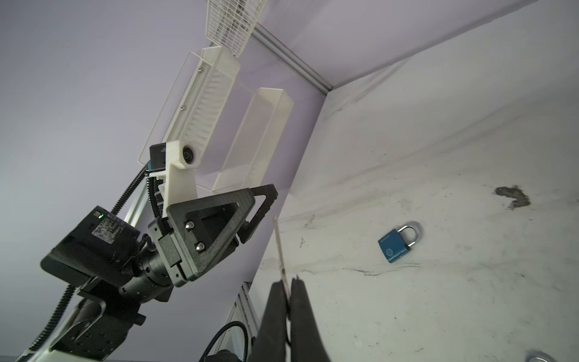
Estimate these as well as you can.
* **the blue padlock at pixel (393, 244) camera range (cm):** 31.5
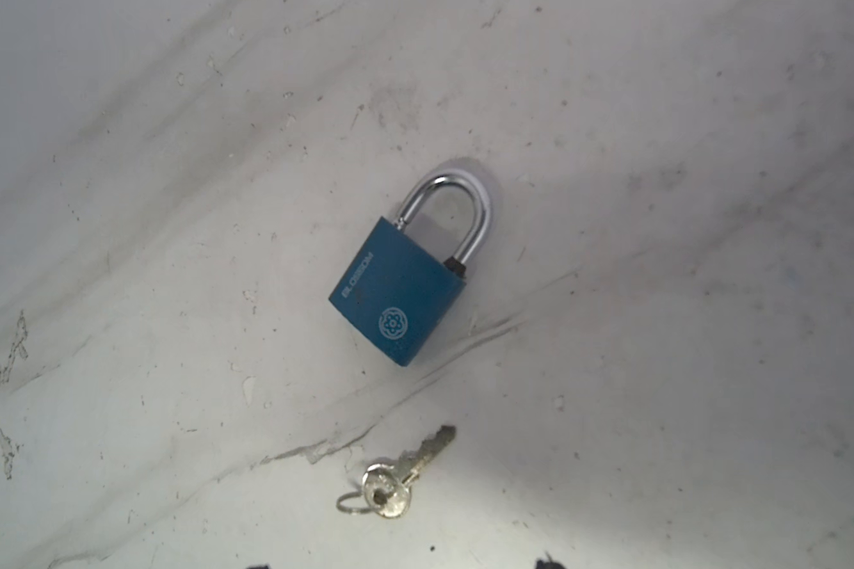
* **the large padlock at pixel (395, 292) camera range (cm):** 14.6
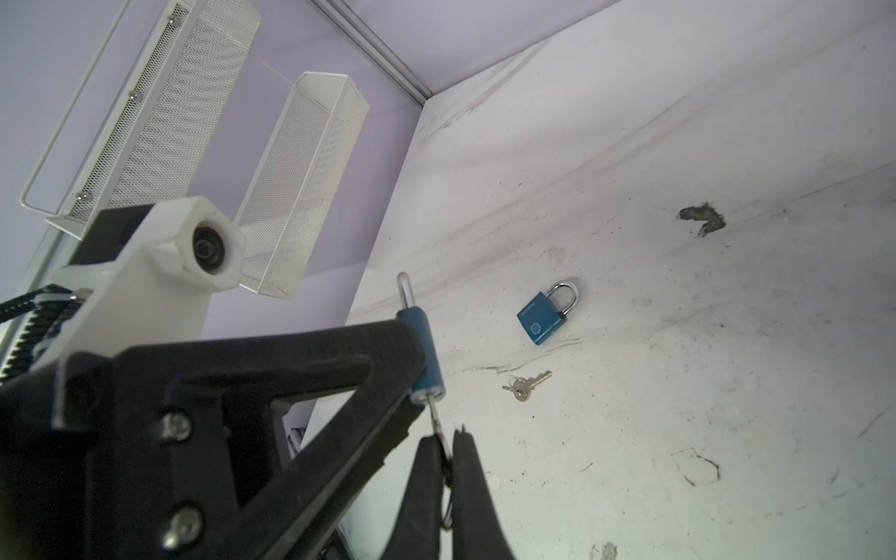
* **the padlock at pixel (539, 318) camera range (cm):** 30.5
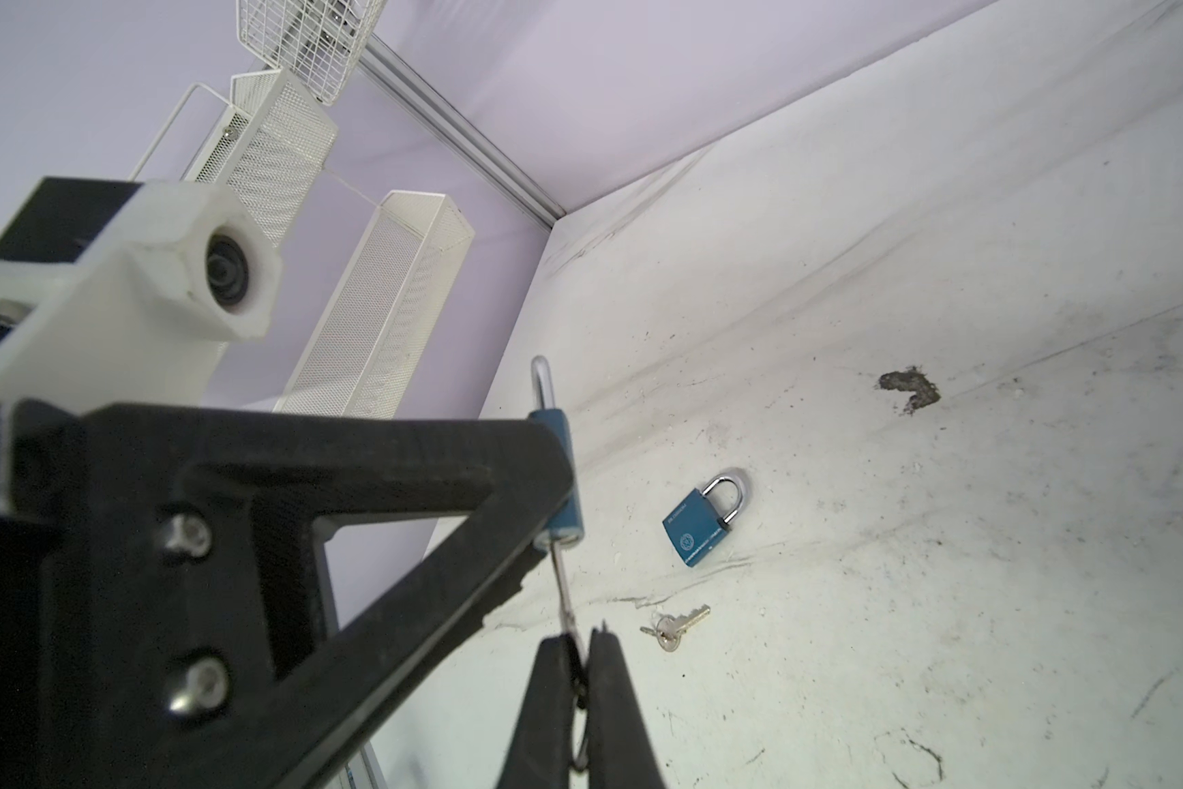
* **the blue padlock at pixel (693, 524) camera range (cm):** 31.2
